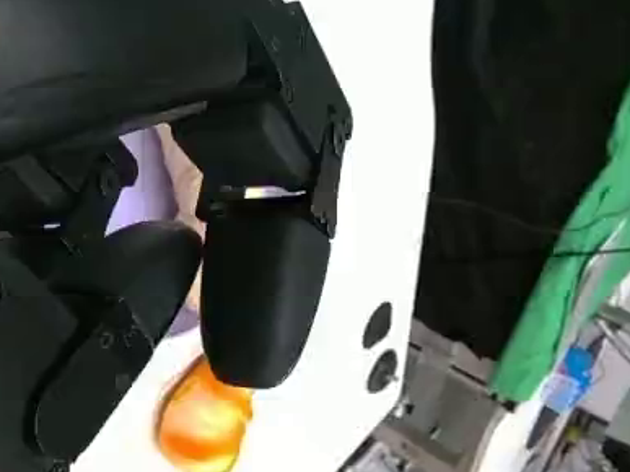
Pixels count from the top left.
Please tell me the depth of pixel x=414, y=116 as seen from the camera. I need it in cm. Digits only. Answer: 60
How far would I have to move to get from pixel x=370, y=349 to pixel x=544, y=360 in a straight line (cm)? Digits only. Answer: 45
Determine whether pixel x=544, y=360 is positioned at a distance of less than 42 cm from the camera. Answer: no
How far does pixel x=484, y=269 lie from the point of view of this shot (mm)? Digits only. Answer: 1031
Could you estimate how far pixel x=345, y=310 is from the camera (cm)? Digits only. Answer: 62
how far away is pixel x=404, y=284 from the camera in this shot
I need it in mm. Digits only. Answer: 718
